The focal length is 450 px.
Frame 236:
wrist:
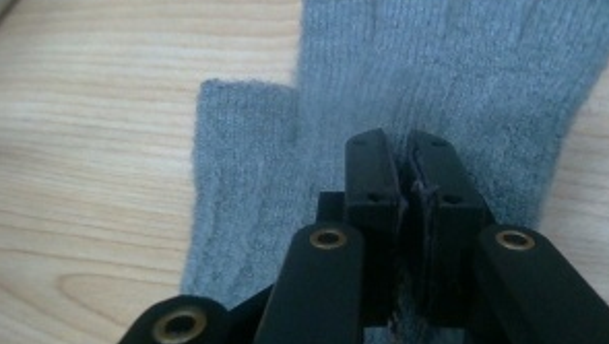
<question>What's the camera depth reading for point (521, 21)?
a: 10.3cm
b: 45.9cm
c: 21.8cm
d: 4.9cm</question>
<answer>a: 10.3cm</answer>
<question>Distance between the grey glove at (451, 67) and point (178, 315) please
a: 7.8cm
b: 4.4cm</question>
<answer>a: 7.8cm</answer>
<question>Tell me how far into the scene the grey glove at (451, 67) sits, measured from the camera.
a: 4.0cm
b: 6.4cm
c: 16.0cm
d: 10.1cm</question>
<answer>d: 10.1cm</answer>
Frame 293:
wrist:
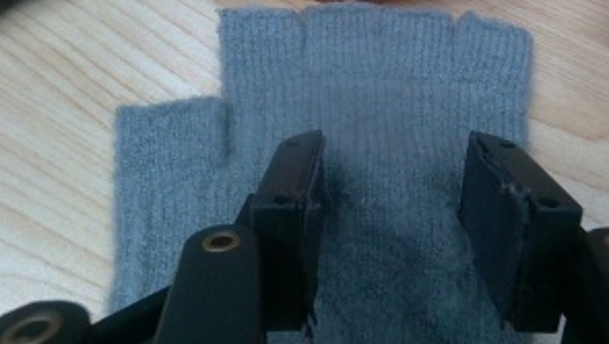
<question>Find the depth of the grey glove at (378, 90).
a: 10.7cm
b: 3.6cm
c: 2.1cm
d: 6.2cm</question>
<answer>a: 10.7cm</answer>
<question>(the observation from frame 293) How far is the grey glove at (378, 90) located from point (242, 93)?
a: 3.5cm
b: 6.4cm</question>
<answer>a: 3.5cm</answer>
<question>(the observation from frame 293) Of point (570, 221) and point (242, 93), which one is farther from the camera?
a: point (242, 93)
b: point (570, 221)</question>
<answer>a: point (242, 93)</answer>
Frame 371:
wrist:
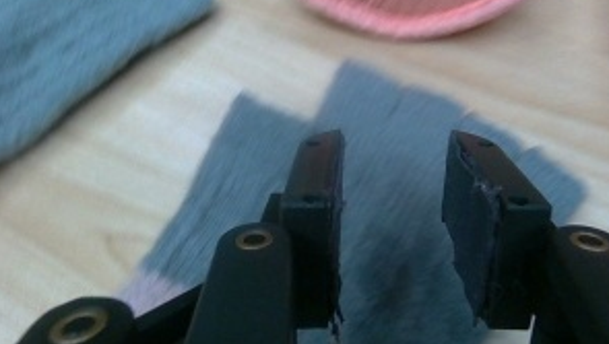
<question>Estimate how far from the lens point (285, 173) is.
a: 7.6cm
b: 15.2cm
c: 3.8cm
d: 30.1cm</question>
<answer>b: 15.2cm</answer>
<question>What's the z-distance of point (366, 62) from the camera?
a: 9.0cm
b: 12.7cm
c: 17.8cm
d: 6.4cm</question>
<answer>c: 17.8cm</answer>
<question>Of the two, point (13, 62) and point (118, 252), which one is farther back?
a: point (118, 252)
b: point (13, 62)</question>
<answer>b: point (13, 62)</answer>
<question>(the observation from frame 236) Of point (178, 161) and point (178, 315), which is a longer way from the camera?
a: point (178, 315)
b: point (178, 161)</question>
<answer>b: point (178, 161)</answer>
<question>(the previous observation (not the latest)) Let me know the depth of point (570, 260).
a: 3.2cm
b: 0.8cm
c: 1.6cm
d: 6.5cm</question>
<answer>d: 6.5cm</answer>
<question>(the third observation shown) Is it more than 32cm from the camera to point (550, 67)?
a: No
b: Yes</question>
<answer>a: No</answer>
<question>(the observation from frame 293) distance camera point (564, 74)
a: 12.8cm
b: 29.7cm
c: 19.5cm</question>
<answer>a: 12.8cm</answer>
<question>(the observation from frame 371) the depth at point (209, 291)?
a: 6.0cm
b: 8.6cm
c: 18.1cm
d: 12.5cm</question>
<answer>a: 6.0cm</answer>
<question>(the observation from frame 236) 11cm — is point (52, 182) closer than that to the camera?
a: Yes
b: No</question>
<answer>b: No</answer>
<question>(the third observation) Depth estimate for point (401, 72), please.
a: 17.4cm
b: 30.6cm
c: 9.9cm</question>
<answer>a: 17.4cm</answer>
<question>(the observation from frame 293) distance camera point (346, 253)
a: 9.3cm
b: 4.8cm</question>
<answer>a: 9.3cm</answer>
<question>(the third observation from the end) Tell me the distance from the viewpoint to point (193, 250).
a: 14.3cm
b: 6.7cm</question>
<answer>a: 14.3cm</answer>
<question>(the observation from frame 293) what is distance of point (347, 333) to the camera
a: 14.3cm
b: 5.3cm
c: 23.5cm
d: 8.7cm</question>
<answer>d: 8.7cm</answer>
